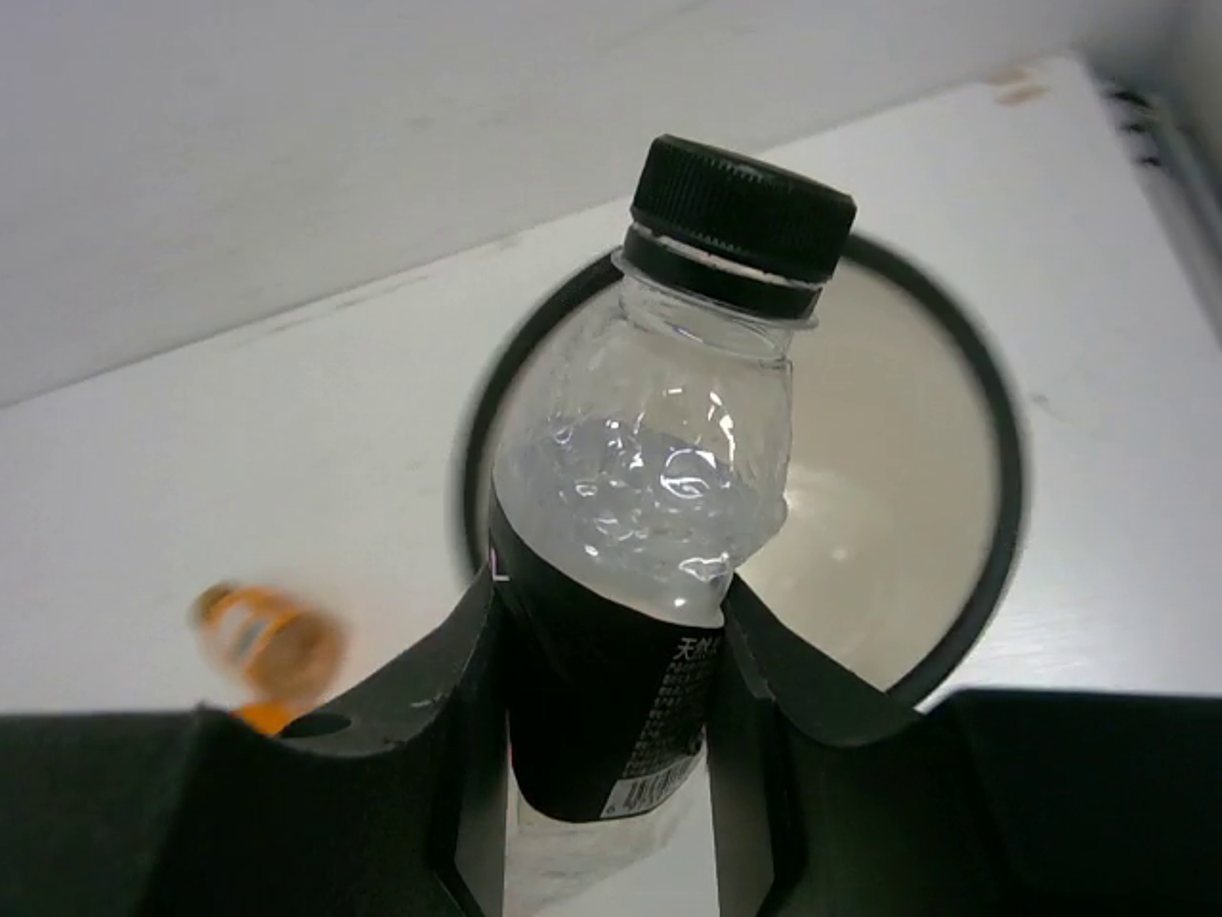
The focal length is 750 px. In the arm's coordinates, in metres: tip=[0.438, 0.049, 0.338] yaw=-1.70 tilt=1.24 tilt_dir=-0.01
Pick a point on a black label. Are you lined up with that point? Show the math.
Black label: at (608, 679)
Where the gripper would land, going straight down: (610, 581)
Error right in the picture ≈ 0.009 m
Error up in the picture ≈ -0.022 m
Picture right, in the arm's axes = (cos(yaw), sin(yaw)) = (cos(-1.70), sin(-1.70)) = (-0.129, -0.992)
Picture up, in the arm's axes = (-sin(yaw), cos(yaw)) = (0.992, -0.129)
Move = error right × picture right + error up × picture up = 0.009 × (-0.129, -0.992) + (-0.022) × (0.992, -0.129) = (-0.023, -0.006) m
Target = tip + move = (0.438, 0.049) + (-0.023, -0.006) = (0.415, 0.043) m
Distance to move = √((-0.023)² + (-0.006)²) = 0.024 m
Lined up (within 0.02 m)? 0.024 ≥ 0.02, so no
